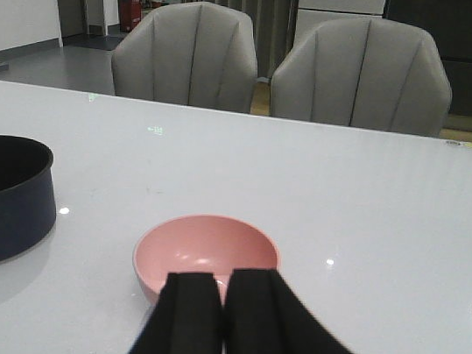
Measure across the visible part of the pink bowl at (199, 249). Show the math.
Real size ≈ 13.3 cm
Edge pixels: (133, 259), (277, 257)
Size in the image = √((277 − 133)² + (259 − 257)²) = 144 px
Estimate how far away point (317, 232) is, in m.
0.532
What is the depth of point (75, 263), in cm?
46.5
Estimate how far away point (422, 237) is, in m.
0.530
